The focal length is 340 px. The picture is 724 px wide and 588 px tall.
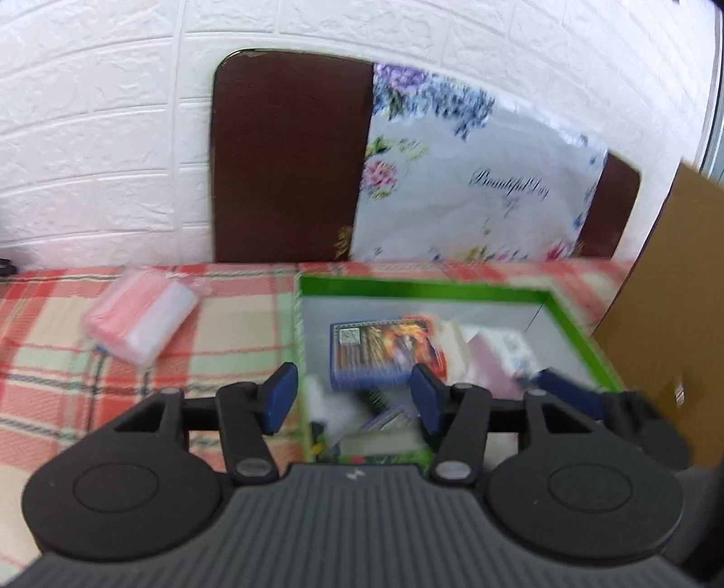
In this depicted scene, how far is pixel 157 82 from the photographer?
254 mm

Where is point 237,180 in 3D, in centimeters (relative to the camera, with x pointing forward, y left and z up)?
(33.8, 12.5, 12.3)

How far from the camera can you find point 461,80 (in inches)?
13.68

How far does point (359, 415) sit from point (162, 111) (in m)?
0.349

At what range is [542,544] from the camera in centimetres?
3.6

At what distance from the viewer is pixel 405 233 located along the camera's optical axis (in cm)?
43.9

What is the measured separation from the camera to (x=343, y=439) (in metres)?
0.192

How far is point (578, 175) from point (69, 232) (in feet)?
2.563

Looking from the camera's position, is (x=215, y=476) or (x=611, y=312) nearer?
(x=215, y=476)

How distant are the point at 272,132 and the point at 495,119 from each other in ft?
0.924

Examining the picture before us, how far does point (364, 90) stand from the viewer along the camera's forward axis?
1.024ft

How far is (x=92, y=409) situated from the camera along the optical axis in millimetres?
196

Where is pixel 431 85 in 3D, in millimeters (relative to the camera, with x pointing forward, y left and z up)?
(326, -90, 237)

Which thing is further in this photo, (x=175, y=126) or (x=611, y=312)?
(x=611, y=312)

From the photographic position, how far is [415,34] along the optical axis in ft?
0.984

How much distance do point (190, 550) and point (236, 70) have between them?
361mm

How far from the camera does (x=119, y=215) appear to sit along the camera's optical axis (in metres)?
0.324

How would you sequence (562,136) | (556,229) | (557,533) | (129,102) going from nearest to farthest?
(557,533) < (129,102) < (562,136) < (556,229)

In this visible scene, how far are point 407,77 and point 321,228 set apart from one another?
207mm

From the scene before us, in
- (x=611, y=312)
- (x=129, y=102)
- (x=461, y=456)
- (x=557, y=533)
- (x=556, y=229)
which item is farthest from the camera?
(x=556, y=229)

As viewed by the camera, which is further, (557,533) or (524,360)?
(524,360)

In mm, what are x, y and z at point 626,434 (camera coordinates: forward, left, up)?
(123, -145, -75)

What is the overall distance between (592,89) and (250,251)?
2.030 feet
